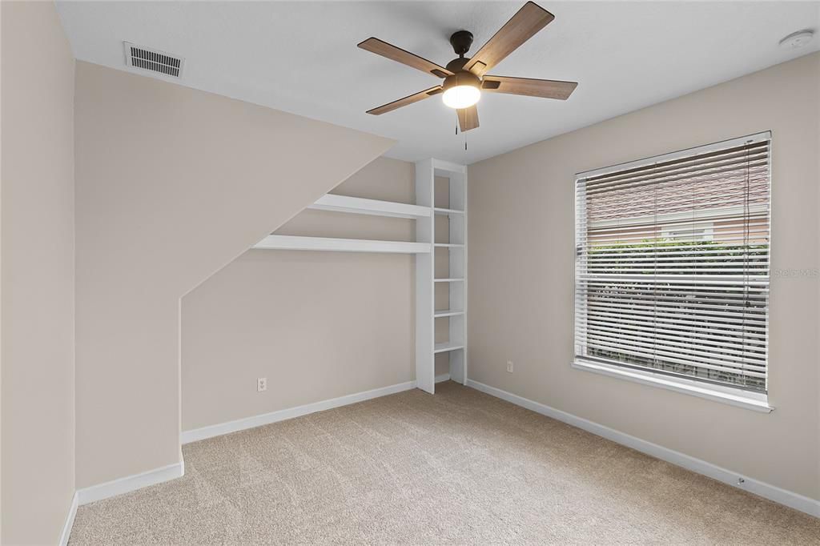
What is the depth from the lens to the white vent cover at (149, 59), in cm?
233.6
